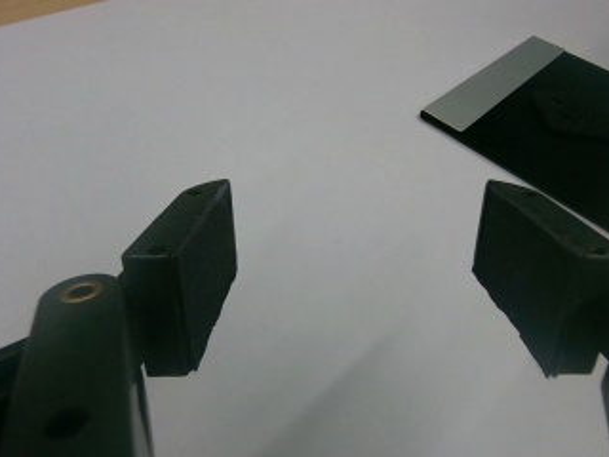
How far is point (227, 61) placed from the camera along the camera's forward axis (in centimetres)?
29.0

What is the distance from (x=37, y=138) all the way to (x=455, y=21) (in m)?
0.33

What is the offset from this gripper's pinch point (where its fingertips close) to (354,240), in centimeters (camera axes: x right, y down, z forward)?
(1.2, 1.0, 8.6)

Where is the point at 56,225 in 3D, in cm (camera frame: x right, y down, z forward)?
(-11.1, -0.1, 19.2)

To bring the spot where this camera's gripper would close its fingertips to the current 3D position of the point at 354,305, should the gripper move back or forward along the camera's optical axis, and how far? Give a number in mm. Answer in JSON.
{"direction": "forward", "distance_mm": 64}

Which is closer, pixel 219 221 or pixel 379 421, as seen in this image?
pixel 219 221

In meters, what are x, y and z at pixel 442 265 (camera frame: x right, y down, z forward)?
(0.063, 0.017, 0.186)

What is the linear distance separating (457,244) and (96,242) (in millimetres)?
165

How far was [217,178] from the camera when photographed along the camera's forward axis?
0.22 meters

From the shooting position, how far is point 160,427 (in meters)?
0.14

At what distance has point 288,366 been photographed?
15.4 cm

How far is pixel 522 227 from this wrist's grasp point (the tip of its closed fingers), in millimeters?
41

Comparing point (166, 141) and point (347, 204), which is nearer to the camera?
point (347, 204)

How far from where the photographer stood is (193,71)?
281mm

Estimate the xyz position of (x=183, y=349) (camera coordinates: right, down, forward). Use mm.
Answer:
(-22, 22, 78)

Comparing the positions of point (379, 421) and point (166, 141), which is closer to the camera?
point (379, 421)

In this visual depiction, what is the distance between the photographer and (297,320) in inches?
6.54

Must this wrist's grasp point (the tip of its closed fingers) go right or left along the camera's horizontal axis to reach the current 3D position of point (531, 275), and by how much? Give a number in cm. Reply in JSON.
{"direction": "right", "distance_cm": 3.6}

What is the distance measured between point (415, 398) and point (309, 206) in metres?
0.10

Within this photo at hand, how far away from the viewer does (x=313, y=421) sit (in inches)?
5.59

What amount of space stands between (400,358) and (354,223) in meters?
0.07

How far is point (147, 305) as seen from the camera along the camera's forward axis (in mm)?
75

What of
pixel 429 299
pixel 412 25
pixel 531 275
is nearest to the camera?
pixel 531 275

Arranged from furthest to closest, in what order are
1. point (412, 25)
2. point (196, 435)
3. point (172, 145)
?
point (412, 25) > point (172, 145) > point (196, 435)

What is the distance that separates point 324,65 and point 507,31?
18.1 centimetres

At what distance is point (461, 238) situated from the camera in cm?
19.7

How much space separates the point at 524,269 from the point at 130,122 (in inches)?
8.84
